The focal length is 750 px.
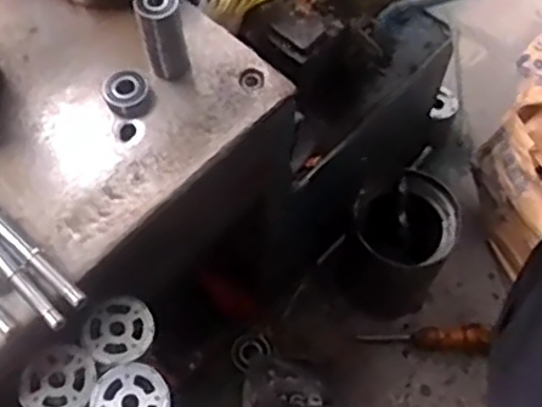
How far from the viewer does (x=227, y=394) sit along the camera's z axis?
0.910 meters

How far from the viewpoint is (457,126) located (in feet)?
3.487

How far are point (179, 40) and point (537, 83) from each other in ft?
1.803

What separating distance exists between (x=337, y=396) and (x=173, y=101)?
1.573 feet

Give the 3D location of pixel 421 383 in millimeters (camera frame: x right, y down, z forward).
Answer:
(181, 218, 923)

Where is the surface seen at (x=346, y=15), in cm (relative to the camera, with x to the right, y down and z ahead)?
(7.3, -18.1, 72.2)

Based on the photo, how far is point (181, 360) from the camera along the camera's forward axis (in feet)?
2.961

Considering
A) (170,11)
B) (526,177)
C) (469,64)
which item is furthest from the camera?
(469,64)

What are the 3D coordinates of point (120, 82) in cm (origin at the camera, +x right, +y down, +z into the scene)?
(-11.3, -9.1, 55.7)

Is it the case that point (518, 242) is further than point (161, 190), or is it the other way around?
point (518, 242)

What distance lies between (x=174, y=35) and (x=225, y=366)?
49.7 centimetres

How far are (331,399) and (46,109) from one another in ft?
1.674

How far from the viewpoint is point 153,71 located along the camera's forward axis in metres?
0.575

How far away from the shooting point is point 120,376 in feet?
1.671

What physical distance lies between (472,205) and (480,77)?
0.249 meters

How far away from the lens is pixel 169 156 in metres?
0.546

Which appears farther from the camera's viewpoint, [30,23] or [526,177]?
[526,177]

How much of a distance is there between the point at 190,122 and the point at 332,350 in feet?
1.485

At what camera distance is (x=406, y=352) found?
938 mm

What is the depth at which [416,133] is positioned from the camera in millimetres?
975

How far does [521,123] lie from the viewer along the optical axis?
35.52 inches

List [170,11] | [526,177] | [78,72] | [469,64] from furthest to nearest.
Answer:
[469,64] → [526,177] → [78,72] → [170,11]

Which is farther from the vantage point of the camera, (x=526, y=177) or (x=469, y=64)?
(x=469, y=64)
